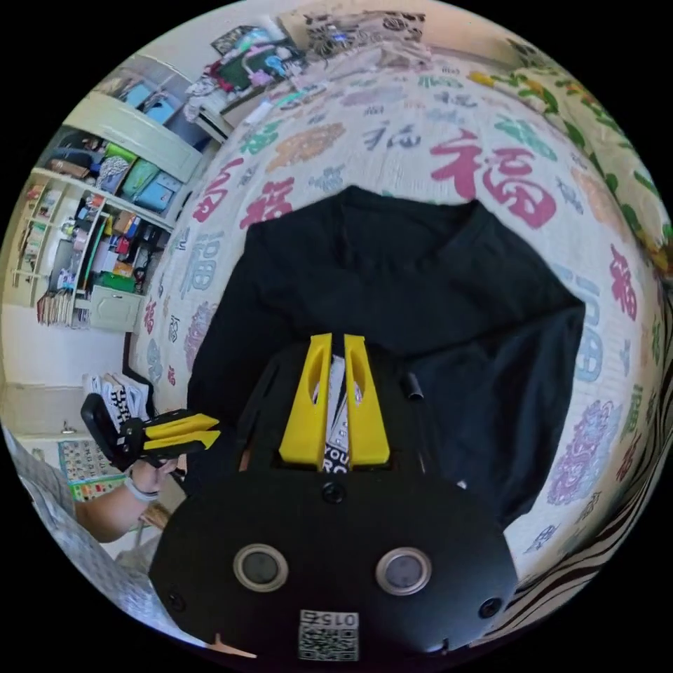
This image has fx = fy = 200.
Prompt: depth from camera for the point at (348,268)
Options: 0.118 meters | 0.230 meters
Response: 0.230 meters

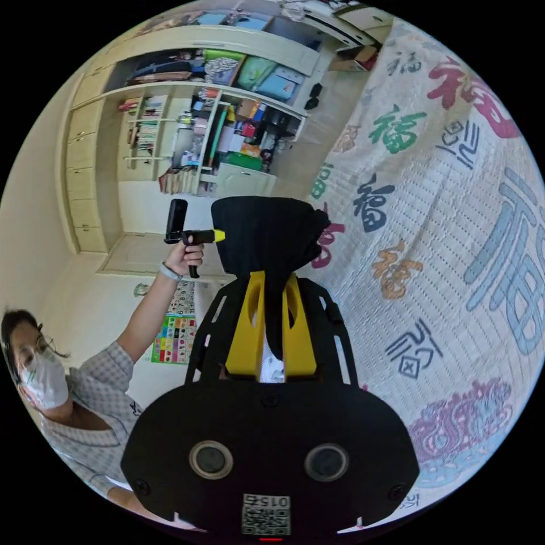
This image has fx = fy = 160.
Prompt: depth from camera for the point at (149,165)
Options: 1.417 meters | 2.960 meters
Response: 1.417 meters

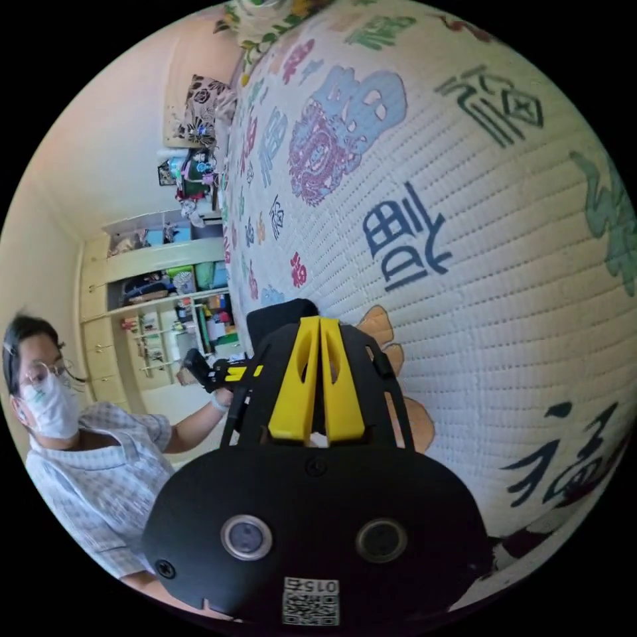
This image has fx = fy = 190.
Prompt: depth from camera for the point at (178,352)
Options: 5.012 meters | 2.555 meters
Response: 2.555 meters

